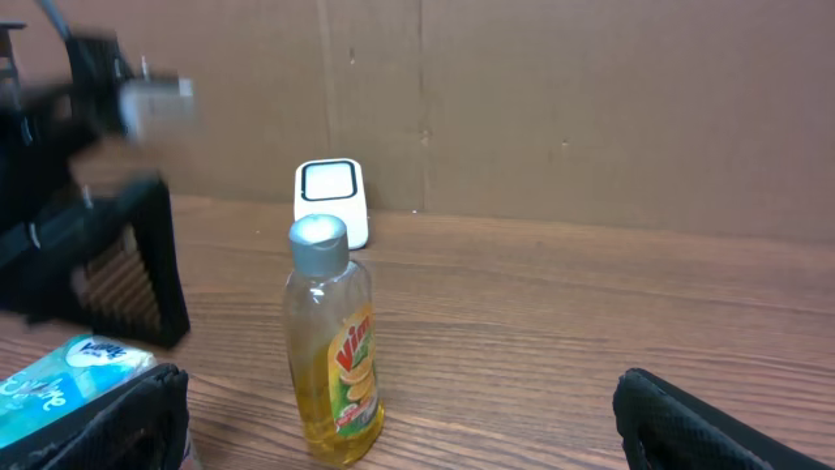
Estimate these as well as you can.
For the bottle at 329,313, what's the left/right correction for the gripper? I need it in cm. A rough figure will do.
5 centimeters left
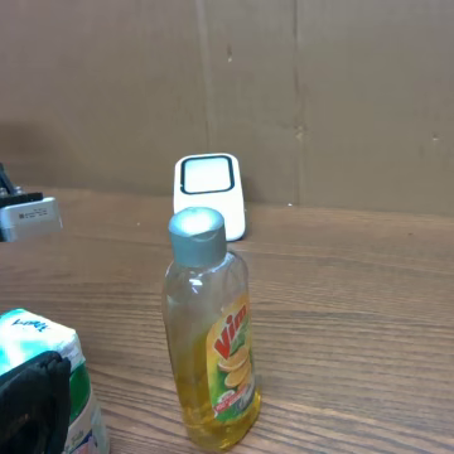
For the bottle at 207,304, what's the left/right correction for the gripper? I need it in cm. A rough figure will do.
5 centimeters left
